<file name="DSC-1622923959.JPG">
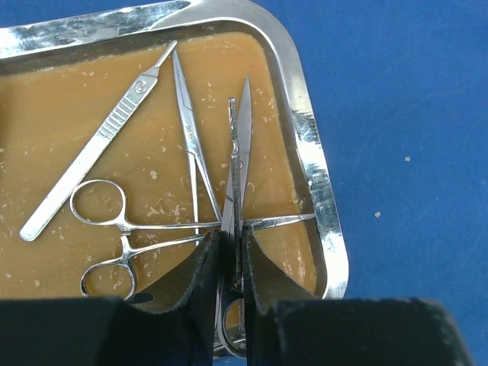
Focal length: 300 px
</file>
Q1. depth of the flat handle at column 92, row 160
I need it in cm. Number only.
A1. 15.1

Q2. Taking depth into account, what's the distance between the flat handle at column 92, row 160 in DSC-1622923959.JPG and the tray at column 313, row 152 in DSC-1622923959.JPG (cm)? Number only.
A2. 11.5

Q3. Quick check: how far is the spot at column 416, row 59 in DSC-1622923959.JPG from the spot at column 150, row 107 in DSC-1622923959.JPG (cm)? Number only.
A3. 15.7

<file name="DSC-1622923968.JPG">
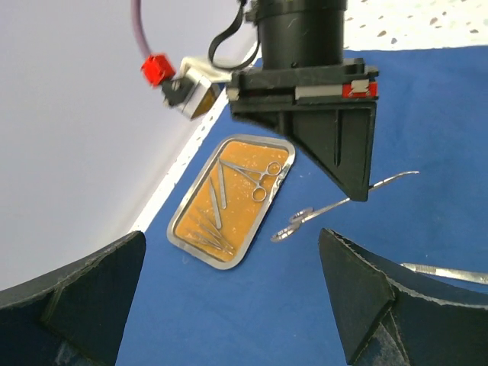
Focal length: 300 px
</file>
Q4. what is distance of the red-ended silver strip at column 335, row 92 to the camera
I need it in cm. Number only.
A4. 18.2

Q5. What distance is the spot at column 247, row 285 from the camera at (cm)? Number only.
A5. 44.8

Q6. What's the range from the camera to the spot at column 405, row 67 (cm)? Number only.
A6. 51.8

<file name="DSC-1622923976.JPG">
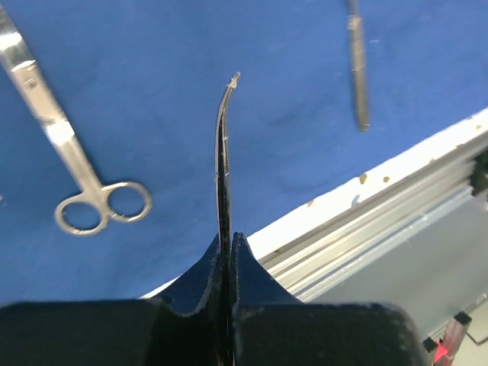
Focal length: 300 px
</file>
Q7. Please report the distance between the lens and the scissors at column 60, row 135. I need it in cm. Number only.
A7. 15.0

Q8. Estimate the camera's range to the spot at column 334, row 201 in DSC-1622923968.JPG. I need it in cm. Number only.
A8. 45.2

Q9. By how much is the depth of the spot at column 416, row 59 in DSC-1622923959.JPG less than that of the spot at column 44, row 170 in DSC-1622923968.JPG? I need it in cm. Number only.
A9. 33.3

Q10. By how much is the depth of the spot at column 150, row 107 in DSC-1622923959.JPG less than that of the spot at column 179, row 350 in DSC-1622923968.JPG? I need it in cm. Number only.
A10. 28.8

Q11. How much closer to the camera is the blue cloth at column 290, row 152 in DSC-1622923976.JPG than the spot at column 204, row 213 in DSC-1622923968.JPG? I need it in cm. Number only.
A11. 33.8

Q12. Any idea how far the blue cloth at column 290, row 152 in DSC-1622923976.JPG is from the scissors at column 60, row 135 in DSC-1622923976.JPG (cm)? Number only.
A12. 14.7

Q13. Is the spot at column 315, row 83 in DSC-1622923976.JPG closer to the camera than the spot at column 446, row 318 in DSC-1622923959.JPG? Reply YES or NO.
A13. NO

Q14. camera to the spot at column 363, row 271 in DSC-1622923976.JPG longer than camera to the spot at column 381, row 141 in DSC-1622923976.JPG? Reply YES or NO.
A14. YES

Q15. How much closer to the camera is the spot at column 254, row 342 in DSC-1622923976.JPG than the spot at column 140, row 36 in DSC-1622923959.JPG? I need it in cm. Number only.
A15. 11.5

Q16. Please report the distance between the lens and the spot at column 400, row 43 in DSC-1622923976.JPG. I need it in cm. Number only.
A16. 22.2

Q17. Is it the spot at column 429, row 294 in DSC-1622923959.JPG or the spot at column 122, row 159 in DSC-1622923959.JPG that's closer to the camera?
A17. spot at column 122, row 159 in DSC-1622923959.JPG

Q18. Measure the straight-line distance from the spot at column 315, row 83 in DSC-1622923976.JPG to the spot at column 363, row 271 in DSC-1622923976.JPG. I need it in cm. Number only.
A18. 27.6

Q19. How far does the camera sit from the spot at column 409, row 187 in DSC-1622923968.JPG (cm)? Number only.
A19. 40.6

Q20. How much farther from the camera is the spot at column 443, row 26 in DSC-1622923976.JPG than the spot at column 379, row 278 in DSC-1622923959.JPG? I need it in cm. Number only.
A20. 5.8

